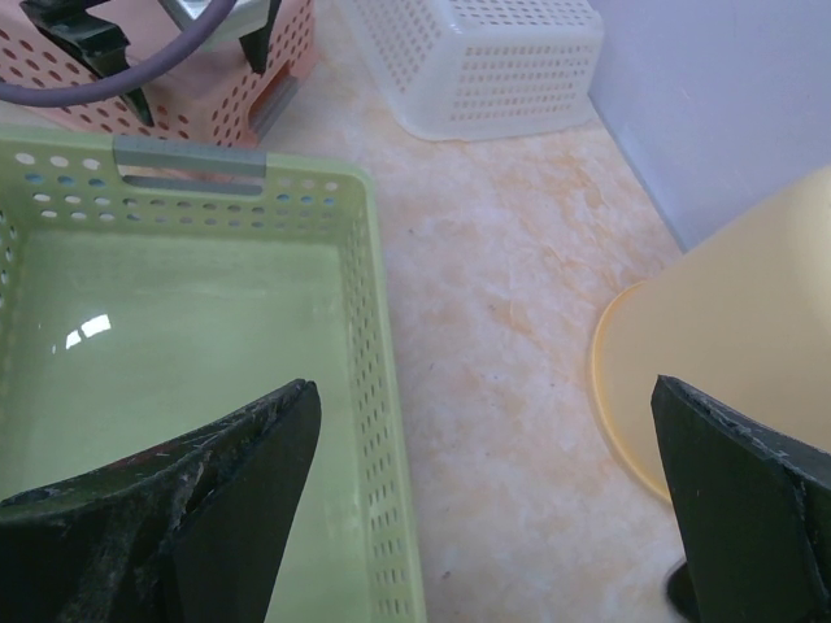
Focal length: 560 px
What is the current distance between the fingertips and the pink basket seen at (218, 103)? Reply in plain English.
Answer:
My estimate: 36.5 centimeters.
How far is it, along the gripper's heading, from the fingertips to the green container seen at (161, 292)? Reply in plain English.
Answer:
Around 18.9 centimeters to go.
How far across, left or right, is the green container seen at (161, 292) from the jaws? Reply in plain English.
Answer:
Best guess: 23.7 centimeters to the left.
